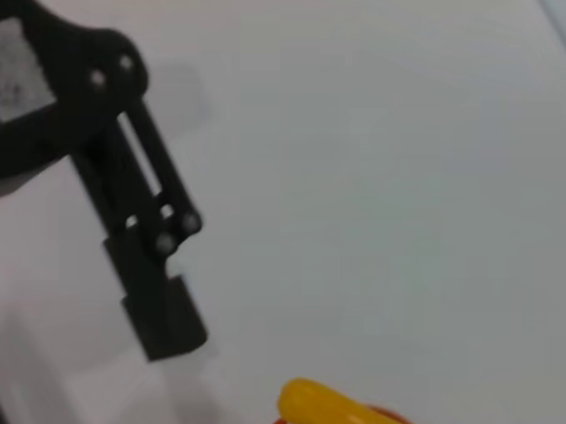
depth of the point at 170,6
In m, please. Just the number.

0.46

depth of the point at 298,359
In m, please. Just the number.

0.33

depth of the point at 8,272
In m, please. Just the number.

0.32

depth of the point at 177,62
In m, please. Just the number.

0.43

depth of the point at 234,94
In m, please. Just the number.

0.43

